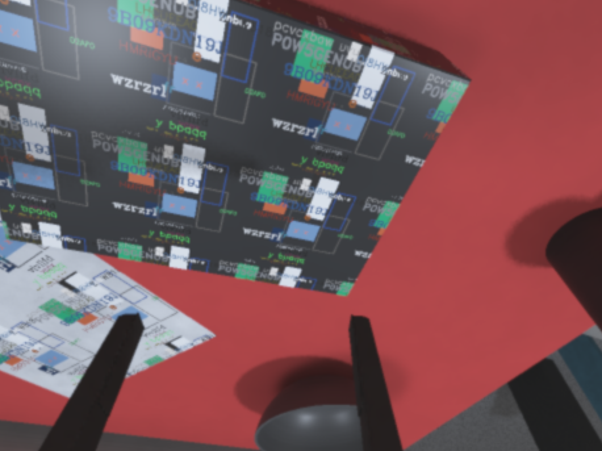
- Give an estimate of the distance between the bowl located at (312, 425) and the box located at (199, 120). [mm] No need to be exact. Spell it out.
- four hundred nineteen millimetres
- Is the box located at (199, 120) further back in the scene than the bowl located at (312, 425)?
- no
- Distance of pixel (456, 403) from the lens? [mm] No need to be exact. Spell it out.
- four hundred seventy-eight millimetres
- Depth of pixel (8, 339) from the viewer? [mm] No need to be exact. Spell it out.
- three hundred fifty-six millimetres
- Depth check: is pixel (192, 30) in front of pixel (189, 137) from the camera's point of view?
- yes
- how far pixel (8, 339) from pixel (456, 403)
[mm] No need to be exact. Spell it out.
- five hundred five millimetres
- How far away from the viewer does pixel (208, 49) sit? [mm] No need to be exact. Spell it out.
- one hundred fifty millimetres
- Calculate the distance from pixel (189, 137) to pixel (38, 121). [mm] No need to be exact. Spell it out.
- sixty-six millimetres
